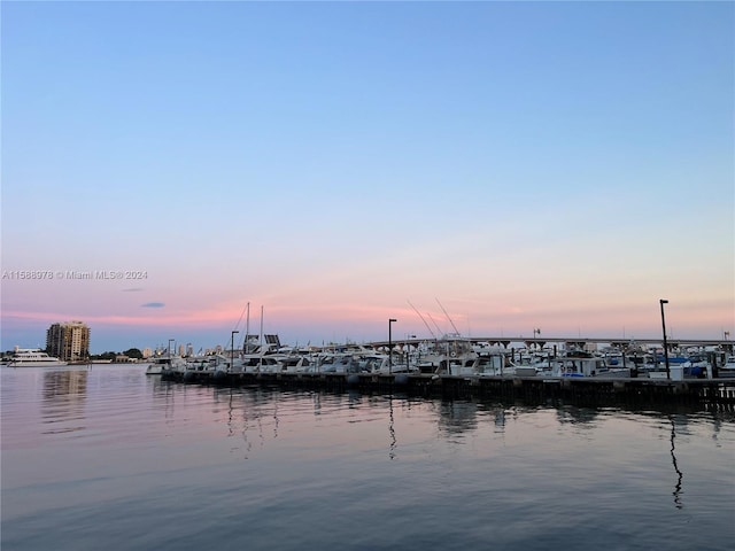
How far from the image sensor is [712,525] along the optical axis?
16734 mm

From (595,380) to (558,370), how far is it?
496 inches

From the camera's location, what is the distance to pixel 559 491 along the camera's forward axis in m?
20.3

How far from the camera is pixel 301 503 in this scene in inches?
759

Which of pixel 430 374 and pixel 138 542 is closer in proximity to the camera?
pixel 138 542

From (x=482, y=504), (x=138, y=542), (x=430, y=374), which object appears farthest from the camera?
(x=430, y=374)

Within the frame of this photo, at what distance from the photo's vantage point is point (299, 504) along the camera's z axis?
1917cm

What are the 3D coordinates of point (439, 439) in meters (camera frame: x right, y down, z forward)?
(4.55, 10.37, 33.25)

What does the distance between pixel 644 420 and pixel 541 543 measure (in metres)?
29.8

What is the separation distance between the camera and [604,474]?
22969 mm

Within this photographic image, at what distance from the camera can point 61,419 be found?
44781mm

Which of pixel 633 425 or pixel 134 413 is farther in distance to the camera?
pixel 134 413

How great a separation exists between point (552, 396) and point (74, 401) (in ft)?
184

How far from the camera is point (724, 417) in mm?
41562

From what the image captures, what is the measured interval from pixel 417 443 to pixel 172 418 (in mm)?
25257

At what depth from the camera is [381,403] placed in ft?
191

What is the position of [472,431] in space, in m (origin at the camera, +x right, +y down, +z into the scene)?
(7.31, 10.83, 36.53)

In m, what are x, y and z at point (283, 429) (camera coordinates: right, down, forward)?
(-6.14, 11.23, 38.16)

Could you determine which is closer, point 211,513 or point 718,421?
point 211,513

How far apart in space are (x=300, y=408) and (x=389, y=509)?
37.0m

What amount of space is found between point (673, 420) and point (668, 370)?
1820cm

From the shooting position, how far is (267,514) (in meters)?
18.0

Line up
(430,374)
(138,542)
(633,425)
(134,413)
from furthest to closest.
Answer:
(430,374)
(134,413)
(633,425)
(138,542)
